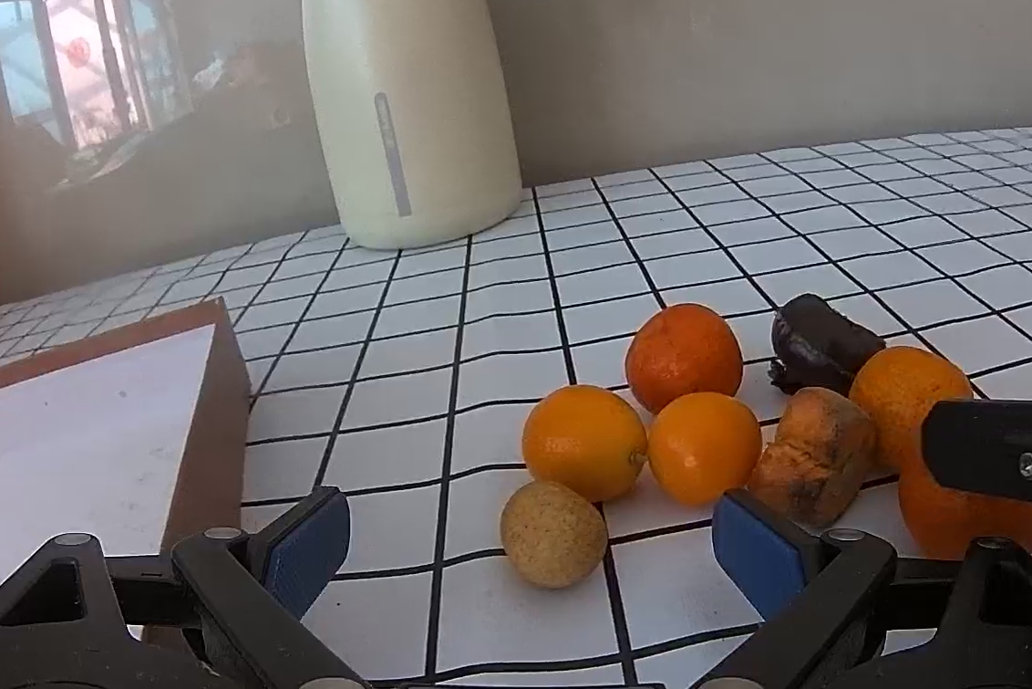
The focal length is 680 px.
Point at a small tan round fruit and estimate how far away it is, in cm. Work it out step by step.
Location: (552, 533)
Edge pixels: (508, 498), (591, 574)
Span in the image = √((591 - 508)² + (574 - 498)²) = 113 px
Physical span ≈ 2.8 cm
Depth = focal length × physical span / span in the image = 680 × 2.8 / 113 = 16.8 cm
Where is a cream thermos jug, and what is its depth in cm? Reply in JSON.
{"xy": [409, 68], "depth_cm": 39.4}
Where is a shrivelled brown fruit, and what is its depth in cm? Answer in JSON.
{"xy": [810, 455], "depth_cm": 15.7}
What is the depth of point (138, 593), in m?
0.084
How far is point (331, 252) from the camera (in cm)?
47.0
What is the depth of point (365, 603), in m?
0.173
